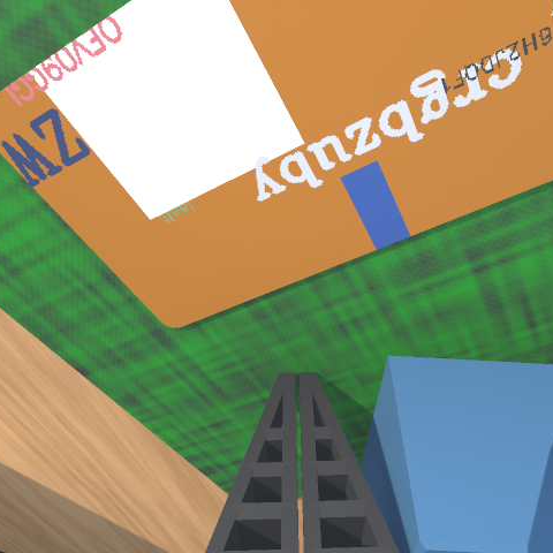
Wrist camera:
Need to know: does aligning with the block at (x=520, y=456) require a leftward move of the jaws? no
How much distance separates the camera from the card at (x=282, y=134)? The z-distance from the camera to the card at (x=282, y=134) is 74 millimetres.
Must the jaws be moved left so they line up with point (x=20, y=440)? yes
L/R offset to the card at (x=282, y=134) from the tips? To line the gripper up with the card at (x=282, y=134), it needs to move 2 millimetres left.
In the approach direction, what's the distance between the fingertips and point (x=20, y=440)? Along where the gripper points, the separation between its tips and point (x=20, y=440) is 5 millimetres.
